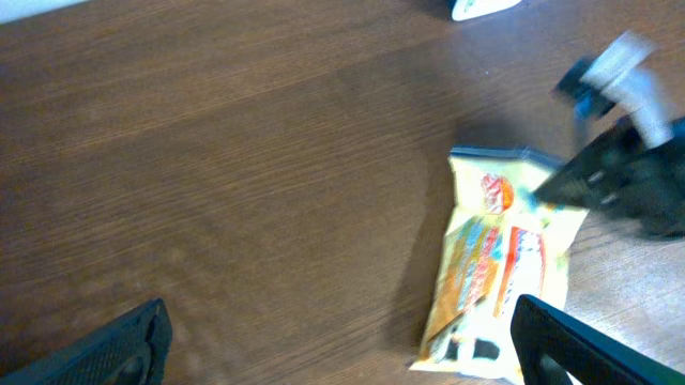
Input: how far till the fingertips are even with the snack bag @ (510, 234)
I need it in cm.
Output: 20.7 centimetres
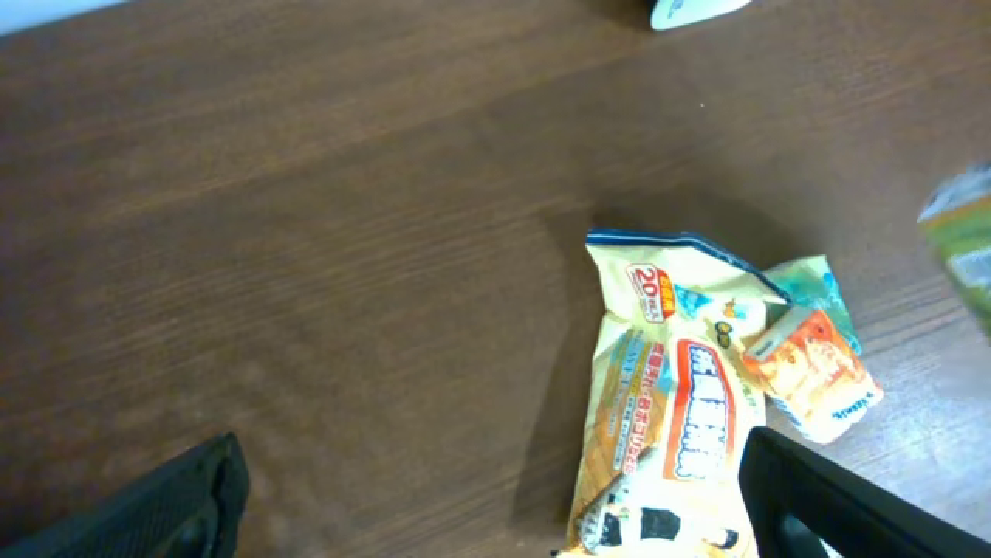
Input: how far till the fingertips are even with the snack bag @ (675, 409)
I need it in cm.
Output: 15.9 centimetres
